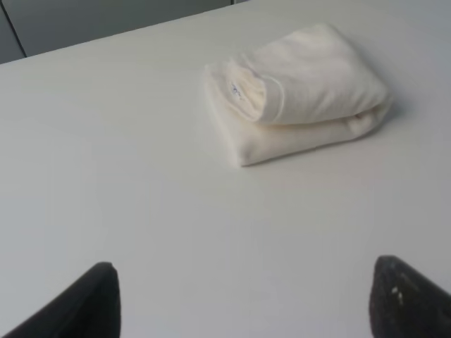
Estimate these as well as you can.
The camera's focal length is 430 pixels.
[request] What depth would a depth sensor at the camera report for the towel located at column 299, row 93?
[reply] 44.8 cm
